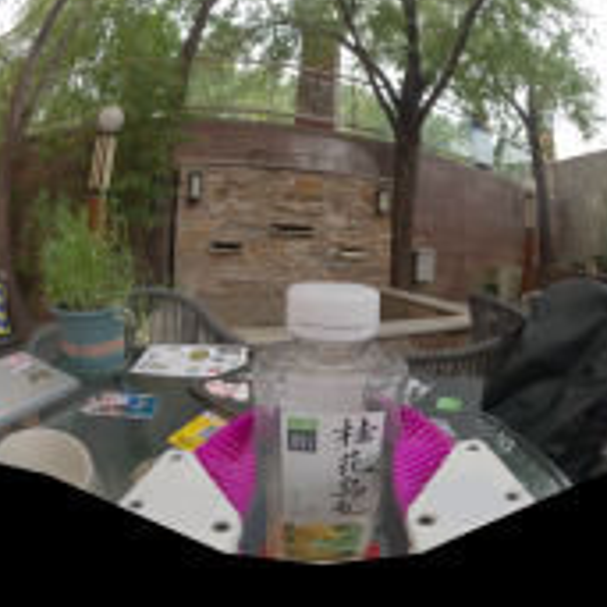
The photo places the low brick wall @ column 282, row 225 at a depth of 11.5 ft.
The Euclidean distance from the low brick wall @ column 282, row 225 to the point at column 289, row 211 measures 0.6 ft.
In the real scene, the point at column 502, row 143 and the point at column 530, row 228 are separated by 5.8 ft, point to point.
